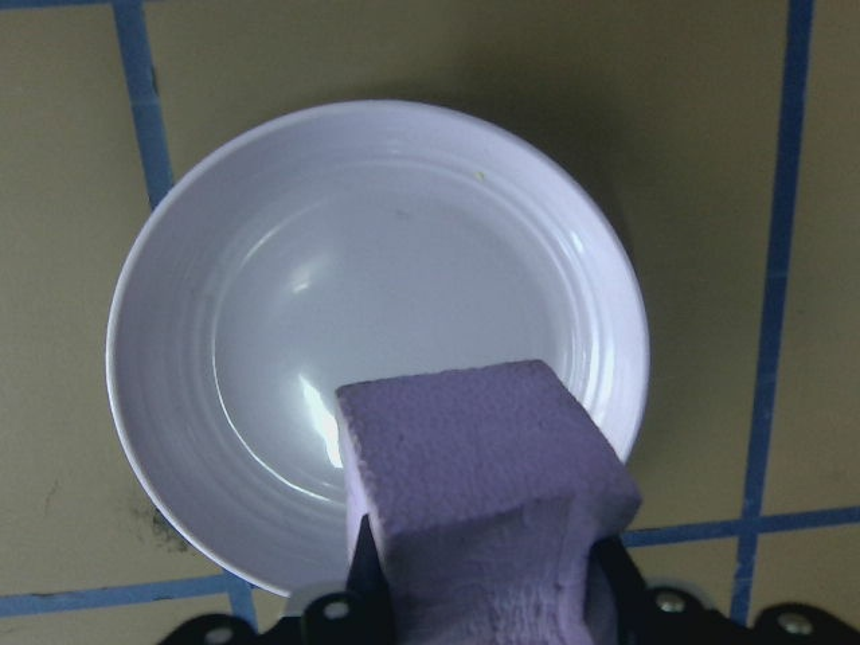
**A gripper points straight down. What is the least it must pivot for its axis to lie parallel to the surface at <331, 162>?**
60 degrees

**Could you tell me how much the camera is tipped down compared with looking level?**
72 degrees

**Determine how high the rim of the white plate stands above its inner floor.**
23 mm

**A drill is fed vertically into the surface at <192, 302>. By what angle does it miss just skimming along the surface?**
59 degrees

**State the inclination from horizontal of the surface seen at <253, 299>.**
8 degrees

